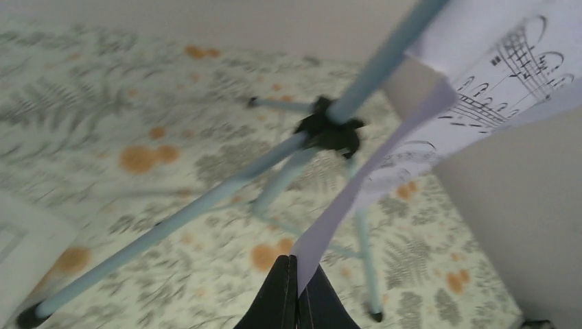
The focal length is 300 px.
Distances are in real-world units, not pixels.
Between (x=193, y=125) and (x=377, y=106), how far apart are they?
19.31 inches

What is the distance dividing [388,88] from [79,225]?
2.649ft

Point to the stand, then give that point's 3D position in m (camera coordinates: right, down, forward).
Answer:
(385, 62), at (0.064, -0.070, 0.203)

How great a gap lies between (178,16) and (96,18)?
0.127m

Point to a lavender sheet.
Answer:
(481, 76)

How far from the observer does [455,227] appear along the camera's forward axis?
2.131 feet

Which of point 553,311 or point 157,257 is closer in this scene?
point 157,257

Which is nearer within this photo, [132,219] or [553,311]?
[132,219]

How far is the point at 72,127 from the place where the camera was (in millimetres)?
386

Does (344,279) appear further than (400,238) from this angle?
No

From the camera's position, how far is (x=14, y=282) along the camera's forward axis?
0.284 m

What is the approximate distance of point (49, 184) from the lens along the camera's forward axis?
1.119 feet

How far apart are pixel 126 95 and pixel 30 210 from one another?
0.205 metres

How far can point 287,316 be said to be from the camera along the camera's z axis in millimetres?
64

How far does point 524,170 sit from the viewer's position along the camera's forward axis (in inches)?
24.54

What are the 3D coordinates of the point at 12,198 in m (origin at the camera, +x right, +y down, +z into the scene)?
(-0.303, 0.038, 0.318)

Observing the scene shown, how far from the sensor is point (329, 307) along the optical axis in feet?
0.198

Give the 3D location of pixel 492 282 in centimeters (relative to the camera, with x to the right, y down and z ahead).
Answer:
(41.4, 24.6, 60.8)

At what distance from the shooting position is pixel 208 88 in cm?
53.4
